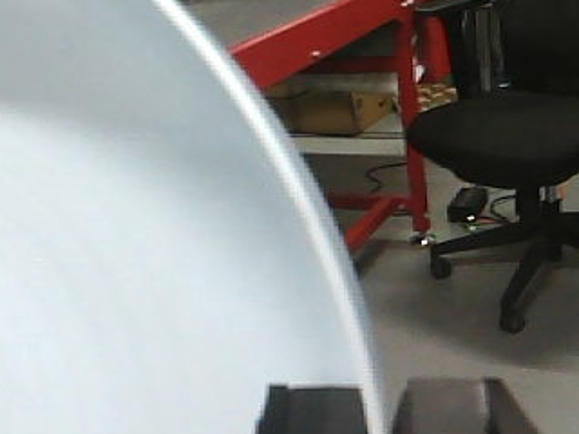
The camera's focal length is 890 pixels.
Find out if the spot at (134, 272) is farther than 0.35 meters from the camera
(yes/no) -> No
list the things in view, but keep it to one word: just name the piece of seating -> chair
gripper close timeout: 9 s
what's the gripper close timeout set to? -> The gripper close timeout is 9 s.
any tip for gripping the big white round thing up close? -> Pinch it gently by the rim and keep it level.
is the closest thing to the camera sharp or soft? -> soft and slightly blurry
